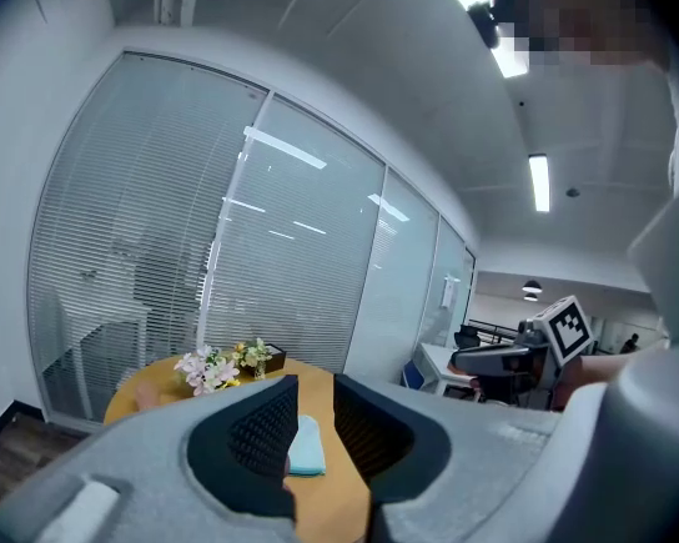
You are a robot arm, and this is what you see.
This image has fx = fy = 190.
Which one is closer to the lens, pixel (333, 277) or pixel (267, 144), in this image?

pixel (267, 144)

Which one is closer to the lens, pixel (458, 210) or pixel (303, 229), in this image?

pixel (303, 229)

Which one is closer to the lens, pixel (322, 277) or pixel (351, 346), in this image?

pixel (322, 277)

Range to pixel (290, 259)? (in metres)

1.1 meters

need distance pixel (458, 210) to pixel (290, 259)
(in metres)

3.0 meters

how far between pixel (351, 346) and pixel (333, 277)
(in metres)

0.6 meters

